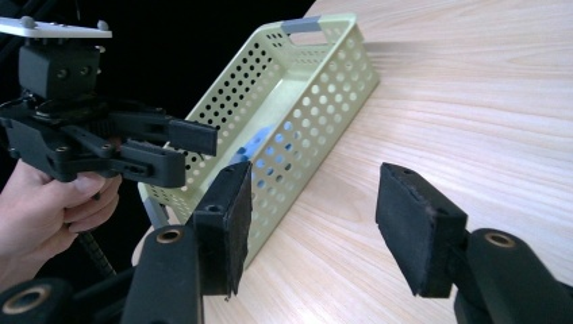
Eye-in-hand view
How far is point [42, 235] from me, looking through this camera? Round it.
0.23 m
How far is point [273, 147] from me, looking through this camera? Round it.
0.28 m
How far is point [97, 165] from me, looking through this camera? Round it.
0.18 m
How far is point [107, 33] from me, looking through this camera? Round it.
0.22 m
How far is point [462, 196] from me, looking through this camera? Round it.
0.22 m
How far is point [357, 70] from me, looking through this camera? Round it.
0.31 m
